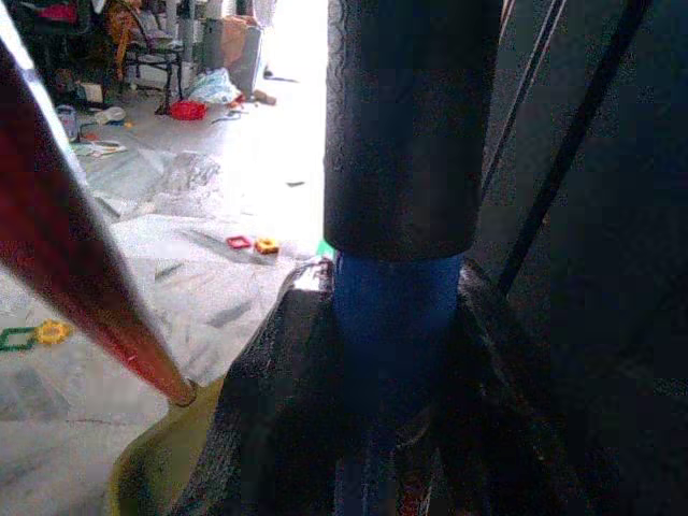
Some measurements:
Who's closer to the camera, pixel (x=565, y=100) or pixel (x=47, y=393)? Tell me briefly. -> Between pixel (x=565, y=100) and pixel (x=47, y=393), the lens is nearest to pixel (x=565, y=100).
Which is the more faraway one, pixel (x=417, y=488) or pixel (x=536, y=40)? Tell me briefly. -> Between pixel (x=536, y=40) and pixel (x=417, y=488), the one that lies farther from the camera is pixel (x=536, y=40).
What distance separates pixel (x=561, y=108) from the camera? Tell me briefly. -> From where the picture was taken, pixel (x=561, y=108) is about 37.1 cm away.
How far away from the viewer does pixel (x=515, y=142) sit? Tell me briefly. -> Pixel (x=515, y=142) is at a depth of 39.0 cm.
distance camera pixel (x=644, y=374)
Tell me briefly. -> From the viewpoint of this photo, pixel (x=644, y=374) is 41.5 cm away.
